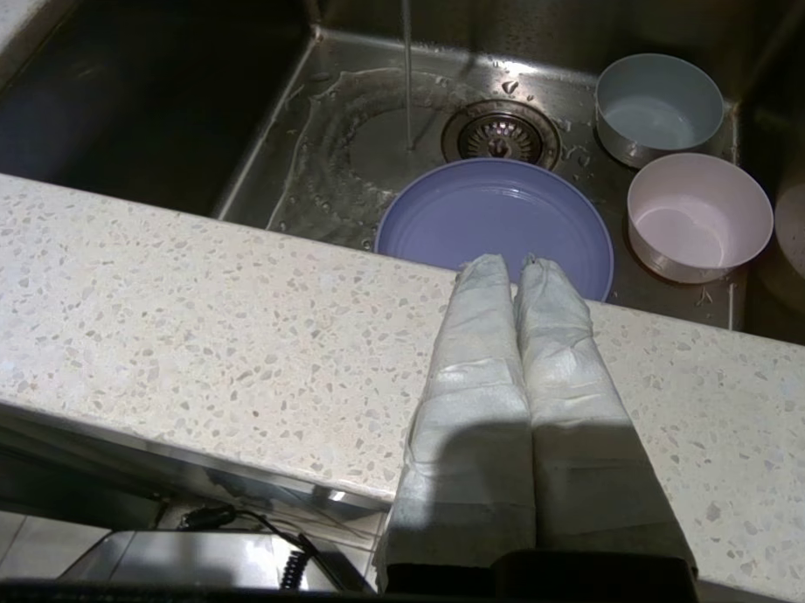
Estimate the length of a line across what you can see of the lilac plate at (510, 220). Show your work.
True span ≈ 19.1 cm
Endpoints: (397, 196), (611, 242)
Apparent span = √((611 - 397)² + (242 - 196)²) = 219 px
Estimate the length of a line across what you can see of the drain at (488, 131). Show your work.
True span ≈ 11.4 cm
Endpoints: (444, 128), (558, 136)
Apparent span = √((558 - 444)² + (136 - 128)²) = 114 px
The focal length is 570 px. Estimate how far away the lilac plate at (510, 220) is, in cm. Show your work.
Depth = focal length · true span / apparent span = 570 · 19.1 / 219 = 49.7 cm
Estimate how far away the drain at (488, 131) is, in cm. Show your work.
Depth = focal length · true span / apparent span = 570 · 11.4 / 114 = 57.0 cm
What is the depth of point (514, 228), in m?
0.51
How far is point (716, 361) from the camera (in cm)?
22.6
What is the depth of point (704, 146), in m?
0.55
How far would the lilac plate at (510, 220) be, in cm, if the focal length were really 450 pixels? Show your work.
Depth = focal length · true span / apparent span = 450 · 19.1 / 219 = 39.2 cm
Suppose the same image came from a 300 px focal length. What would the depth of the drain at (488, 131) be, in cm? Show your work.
Depth = focal length · true span / apparent span = 300 · 11.4 / 114 = 30.0 cm
